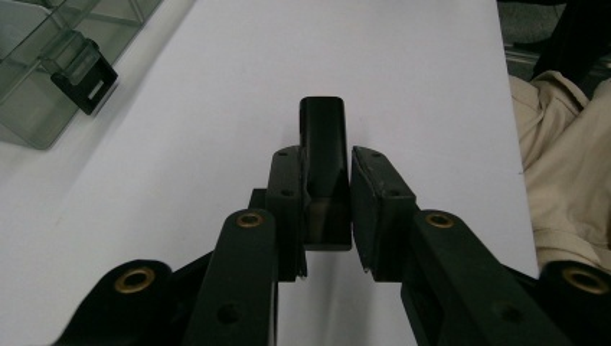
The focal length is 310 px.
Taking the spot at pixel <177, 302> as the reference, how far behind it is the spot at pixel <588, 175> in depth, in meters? It's 0.188 m farther away.
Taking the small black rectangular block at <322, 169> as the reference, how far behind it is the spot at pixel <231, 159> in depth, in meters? It's 0.048 m farther away.
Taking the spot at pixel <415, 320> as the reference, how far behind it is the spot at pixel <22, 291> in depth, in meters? It's 0.045 m farther away.
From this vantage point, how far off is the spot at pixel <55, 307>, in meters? The depth is 0.115 m.
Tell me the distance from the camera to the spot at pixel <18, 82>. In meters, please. Roughly 0.124 m from the viewpoint.
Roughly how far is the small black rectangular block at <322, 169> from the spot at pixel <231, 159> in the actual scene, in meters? Around 0.063 m, point to point.
